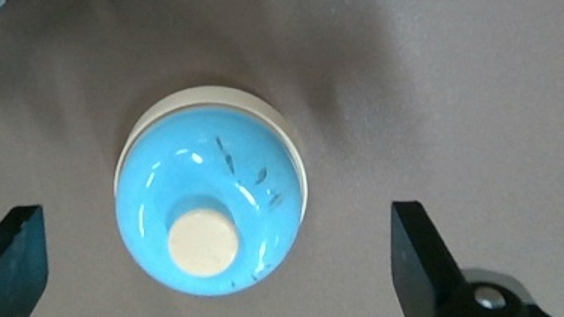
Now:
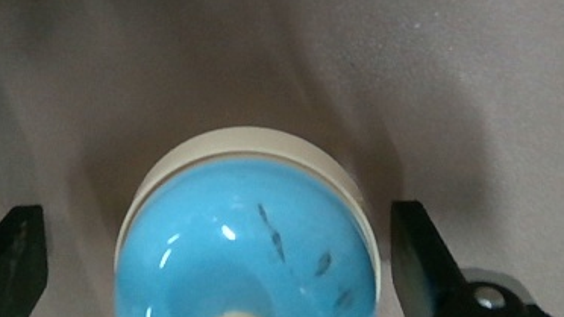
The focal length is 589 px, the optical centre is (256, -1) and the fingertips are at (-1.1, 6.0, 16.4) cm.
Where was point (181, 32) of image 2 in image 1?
[159, 16]
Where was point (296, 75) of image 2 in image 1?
[245, 45]
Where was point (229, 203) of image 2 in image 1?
[196, 139]
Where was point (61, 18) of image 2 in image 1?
[68, 7]
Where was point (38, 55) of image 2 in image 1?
[52, 34]
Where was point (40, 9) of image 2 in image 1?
[51, 1]
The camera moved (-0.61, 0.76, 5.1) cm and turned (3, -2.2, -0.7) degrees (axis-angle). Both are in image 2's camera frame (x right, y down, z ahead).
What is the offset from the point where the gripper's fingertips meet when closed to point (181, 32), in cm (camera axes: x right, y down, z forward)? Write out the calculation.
Same point in image 1: (159, 16)
Lens distortion: small
Corrected for the turn = (159, 16) rotated by (-3, 2.2, 0.7) degrees = (181, 46)
Disparity in y = 46 - 32 = 14 px
Pixels from centre = 46 - (-1) = 47 px
Depth = (focal length * move down - pixels from centre * move ahead) / disparity = (589 * 0.76 - 47 * 5.1) / 14 = (447.64 - 239.7) / 14 = 207.94 / 14 = 14.9 cm
Right of the camera = (x - centre x) * depth / focal length = (181 - 256) * 14.9 / 589 = -1.9 cm
Down from the camera = (y - centre y) * depth / focal length = (32 - (-1)) * 14.9 / 589 = 0.8 cm
From the fingertips = (right, down, depth) - fingertips = (-1.9, 0.8, 14.9) - (-1.1, 6.0, 16.4) = (-0.8, -5.2, -1.5) cm
If I closed now, would that point be between the fingertips? no
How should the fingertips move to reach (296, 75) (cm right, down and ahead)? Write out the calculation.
Same point in image 1: (245, 45)
Lens distortion: small
Corrected for the turn = (245, 45) rotated by (-3, 2.2, 0.7) degrees = (267, 76)
Disparity in x = 267 - 296 = -29 px
Pixels from centre = 267 - 256 = 11 px
Depth = (focal length * move right - pixels from centre * move ahead) / disparity = (589 * (-0.61) - 11 * 5.1) / (-29) = (-359.29 - 56.1) / (-29) = -415.39 / (-29) = 14.3 cm
Right of the camera = (x - centre x) * depth / focal length = (296 - 256) * 14.3 / 589 = 1.0 cm
Down from the camera = (y - centre y) * depth / focal length = (75 - (-1)) * 14.3 / 589 = 1.8 cm
From the fingertips = (right, down, depth) - fingertips = (1.0, 1.8, 14.3) - (-1.1, 6.0, 16.4) = (2.1, -4.2, -2.1) cm
If I closed now, would that point be between the fingertips? no
